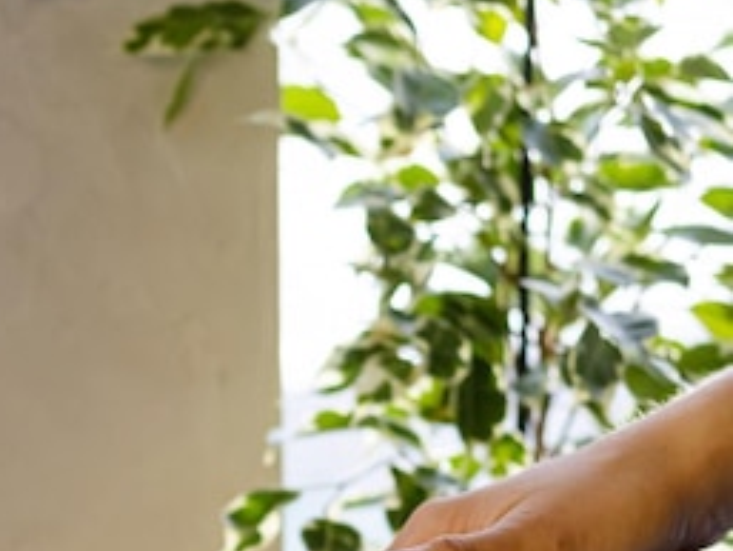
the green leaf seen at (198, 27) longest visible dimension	0.06 m
